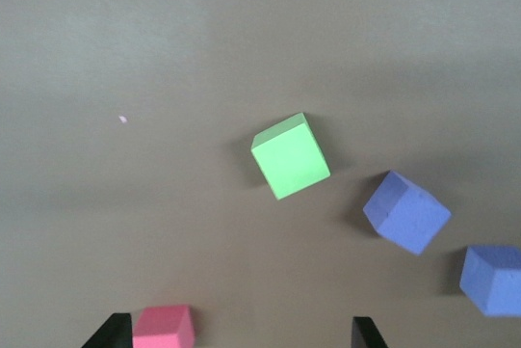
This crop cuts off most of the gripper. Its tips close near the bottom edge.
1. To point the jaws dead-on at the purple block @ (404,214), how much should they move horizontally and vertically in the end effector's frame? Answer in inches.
6.2 inches right, 0.8 inches up
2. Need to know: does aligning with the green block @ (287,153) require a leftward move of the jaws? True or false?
False
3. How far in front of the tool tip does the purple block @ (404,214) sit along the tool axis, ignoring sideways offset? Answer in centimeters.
About 23.2 centimeters
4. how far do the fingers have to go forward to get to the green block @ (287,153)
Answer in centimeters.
About 21.5 centimeters
